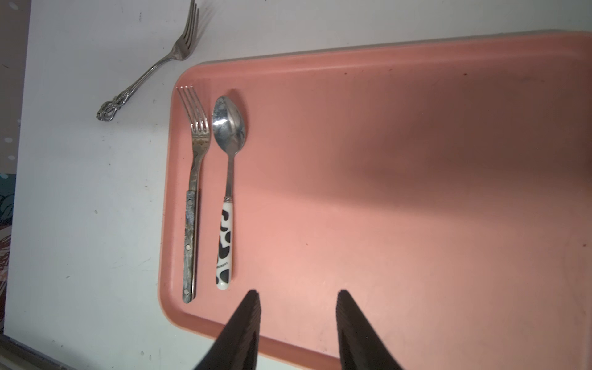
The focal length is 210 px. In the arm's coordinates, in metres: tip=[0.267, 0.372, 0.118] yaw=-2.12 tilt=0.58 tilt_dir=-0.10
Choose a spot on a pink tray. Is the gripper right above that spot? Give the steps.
Pink tray: pixel (414, 176)
Where the gripper would land: (328, 246)
Gap right in the image ≈ 0.074 m
Gap up in the image ≈ 0.062 m
Image right, in the arm's axes = (cos(yaw), sin(yaw)) = (cos(-2.12), sin(-2.12)) = (-0.522, -0.853)
Image up, in the arm's axes = (-sin(yaw), cos(yaw)) = (0.853, -0.522)
Move = gap right * image right + gap up * image up = 0.074 * (-0.522, -0.853) + 0.062 * (0.853, -0.522) = (0.014, -0.095) m
New position = tip + move = (0.267, 0.372) + (0.014, -0.095) = (0.281, 0.277) m
Length of the move = sqrt(0.014^2 + (-0.095)^2) = 0.096 m
Lined up (within 0.02 m)? 0.096 >= 0.02, so no
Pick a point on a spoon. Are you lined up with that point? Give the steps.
Spoon: pixel (229, 130)
Where the gripper would land: (328, 246)
Gap right in the image ≈ -0.101 m
Gap up in the image ≈ 0.107 m
Image right, in the arm's axes = (cos(yaw), sin(yaw)) = (cos(-2.12), sin(-2.12)) = (-0.522, -0.853)
Image up, in the arm's axes = (-sin(yaw), cos(yaw)) = (0.853, -0.522)
Move = gap right * image right + gap up * image up = -0.101 * (-0.522, -0.853) + 0.107 * (0.853, -0.522) = (0.144, 0.030) m
New position = tip + move = (0.267, 0.372) + (0.144, 0.030) = (0.411, 0.402) m
Length of the move = sqrt(0.144^2 + 0.030^2) = 0.147 m
Lined up (within 0.02 m)? 0.147 >= 0.02, so no
